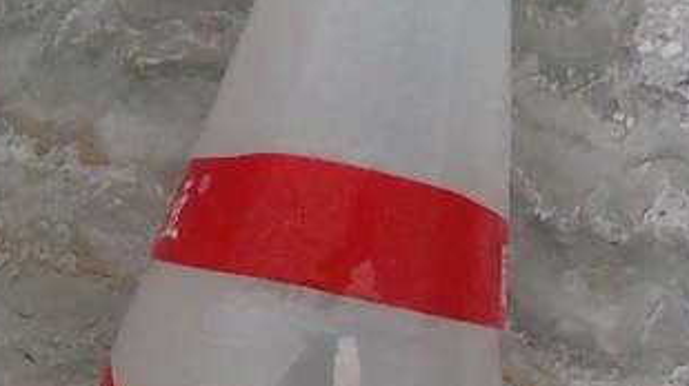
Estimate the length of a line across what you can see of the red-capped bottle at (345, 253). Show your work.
Real size ≈ 4.3 cm
Endpoints: (165, 219), (508, 284)
Size in pixels = sqrt((508 - 165)^2 + (284 - 219)^2) = 349 px
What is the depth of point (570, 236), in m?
0.137
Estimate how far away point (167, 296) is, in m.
0.104
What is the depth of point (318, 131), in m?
0.100
